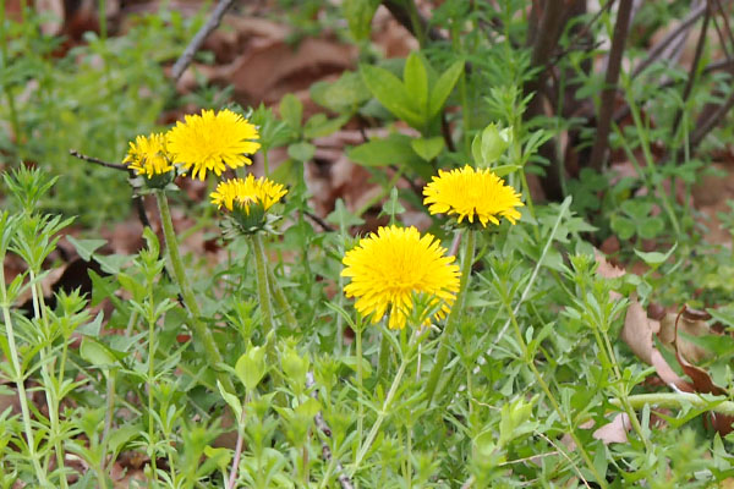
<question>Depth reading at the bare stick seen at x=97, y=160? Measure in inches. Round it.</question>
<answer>Approx. 21 in.</answer>
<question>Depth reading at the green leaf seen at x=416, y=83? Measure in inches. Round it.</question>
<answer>Approx. 24 in.</answer>
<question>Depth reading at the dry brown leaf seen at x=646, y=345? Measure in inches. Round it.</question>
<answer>Approx. 21 in.</answer>
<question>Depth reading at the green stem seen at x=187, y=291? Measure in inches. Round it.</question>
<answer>Approx. 19 in.</answer>
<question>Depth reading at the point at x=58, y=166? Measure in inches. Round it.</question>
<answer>Approx. 30 in.</answer>
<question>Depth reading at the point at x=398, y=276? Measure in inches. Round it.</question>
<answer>Approx. 17 in.</answer>
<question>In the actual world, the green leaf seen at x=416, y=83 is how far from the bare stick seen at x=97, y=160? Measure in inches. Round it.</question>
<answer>Approx. 6 in.</answer>
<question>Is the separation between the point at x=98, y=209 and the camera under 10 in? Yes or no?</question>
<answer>No.</answer>
